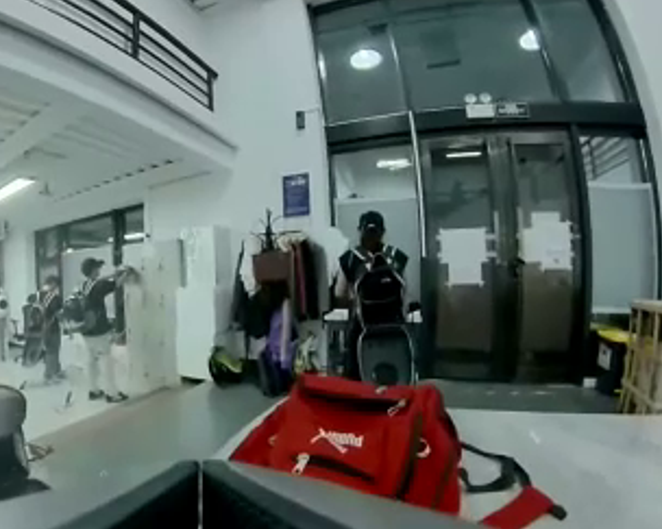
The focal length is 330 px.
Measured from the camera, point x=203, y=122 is 2861 millimetres away.
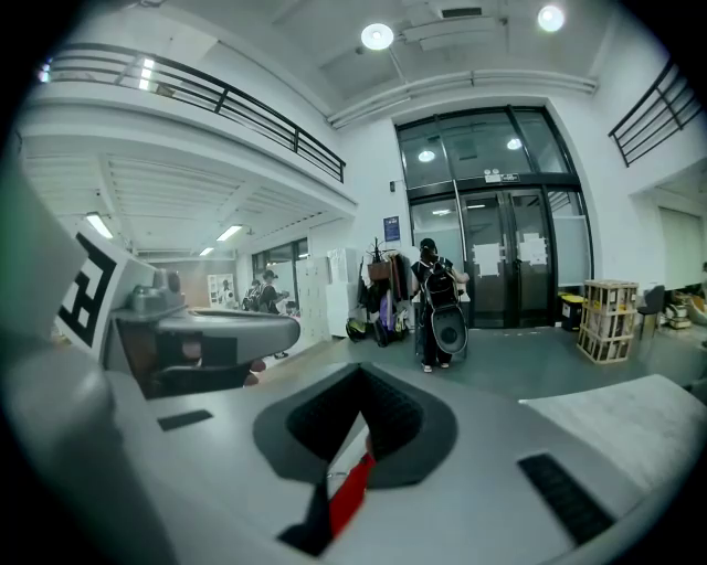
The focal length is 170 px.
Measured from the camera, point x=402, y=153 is 2945 millimetres away.
